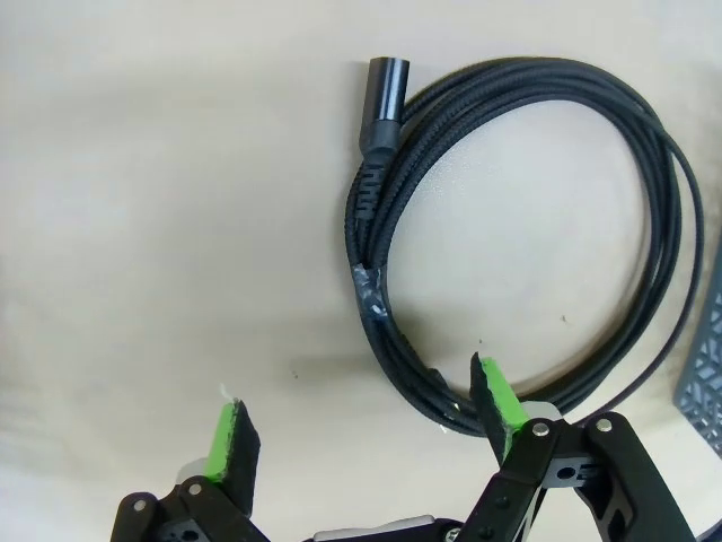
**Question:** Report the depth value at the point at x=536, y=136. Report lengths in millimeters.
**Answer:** Depth: 146mm.

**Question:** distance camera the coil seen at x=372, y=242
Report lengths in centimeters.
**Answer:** That's 14.5cm.

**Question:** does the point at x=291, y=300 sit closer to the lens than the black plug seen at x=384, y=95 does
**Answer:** nope

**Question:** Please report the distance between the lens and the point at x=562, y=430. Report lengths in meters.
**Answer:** Around 0.097m.

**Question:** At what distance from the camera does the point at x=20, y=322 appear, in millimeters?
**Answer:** Around 147mm.

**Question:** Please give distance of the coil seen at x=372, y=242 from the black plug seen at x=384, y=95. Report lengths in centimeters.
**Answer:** Straight line: 5.1cm.

